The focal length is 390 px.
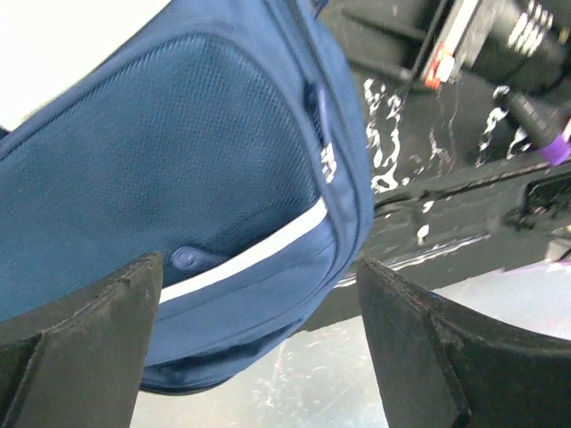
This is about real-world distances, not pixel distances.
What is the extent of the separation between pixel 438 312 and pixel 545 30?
201 mm

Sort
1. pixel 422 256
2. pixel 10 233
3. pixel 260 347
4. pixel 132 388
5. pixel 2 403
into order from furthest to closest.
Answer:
pixel 422 256 > pixel 260 347 > pixel 10 233 > pixel 132 388 > pixel 2 403

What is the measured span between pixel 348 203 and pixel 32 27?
0.172m

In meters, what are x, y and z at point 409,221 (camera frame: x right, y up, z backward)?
(0.130, -0.008, -0.415)

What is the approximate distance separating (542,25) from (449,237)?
0.267 m

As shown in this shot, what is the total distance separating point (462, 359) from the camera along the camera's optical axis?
0.237ft

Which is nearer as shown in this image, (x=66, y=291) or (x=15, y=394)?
(x=15, y=394)

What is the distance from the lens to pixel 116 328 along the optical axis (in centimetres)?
10.1

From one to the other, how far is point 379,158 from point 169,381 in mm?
267

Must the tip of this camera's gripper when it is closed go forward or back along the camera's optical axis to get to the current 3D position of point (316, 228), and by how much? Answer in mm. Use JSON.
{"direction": "forward", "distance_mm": 52}

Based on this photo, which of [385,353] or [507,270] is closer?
[385,353]

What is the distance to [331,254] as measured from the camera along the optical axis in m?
0.215

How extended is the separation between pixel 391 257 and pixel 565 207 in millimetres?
221

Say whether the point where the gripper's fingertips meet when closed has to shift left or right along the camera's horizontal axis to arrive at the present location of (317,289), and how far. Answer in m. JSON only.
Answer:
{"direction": "right", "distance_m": 0.030}

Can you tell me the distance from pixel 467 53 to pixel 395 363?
0.575ft

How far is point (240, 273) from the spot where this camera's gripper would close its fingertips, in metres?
0.065

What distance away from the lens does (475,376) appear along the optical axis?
0.068 meters

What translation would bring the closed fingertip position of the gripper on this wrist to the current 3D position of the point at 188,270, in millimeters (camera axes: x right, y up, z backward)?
(-43, -12, -61)

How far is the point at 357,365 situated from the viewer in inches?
18.90

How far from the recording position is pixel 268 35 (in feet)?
0.555

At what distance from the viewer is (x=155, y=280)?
0.138m

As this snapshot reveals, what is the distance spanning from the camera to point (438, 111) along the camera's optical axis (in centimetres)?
36.8

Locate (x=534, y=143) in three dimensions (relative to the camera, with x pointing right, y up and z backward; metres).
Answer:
(0.256, 0.073, -0.408)

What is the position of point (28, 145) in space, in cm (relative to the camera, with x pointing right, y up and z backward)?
(-12.5, 3.3, -18.0)

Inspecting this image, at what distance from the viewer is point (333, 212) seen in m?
0.202

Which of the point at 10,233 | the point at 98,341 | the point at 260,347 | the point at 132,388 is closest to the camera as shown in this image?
the point at 98,341

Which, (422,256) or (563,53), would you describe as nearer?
(563,53)
